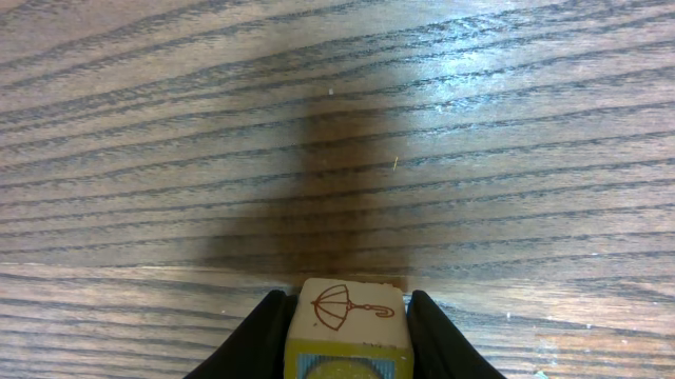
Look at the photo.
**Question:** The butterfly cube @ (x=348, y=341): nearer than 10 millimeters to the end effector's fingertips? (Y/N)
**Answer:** N

